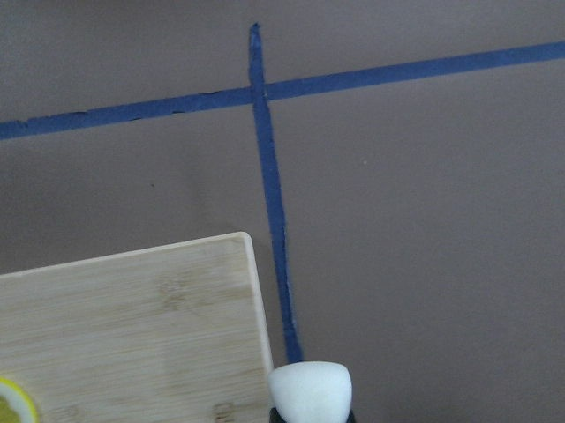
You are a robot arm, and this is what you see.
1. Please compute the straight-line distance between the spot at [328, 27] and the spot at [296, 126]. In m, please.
0.062 metres
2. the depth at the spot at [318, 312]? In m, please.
0.234 metres
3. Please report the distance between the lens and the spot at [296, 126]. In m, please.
0.239 metres
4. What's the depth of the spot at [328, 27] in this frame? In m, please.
0.242 metres
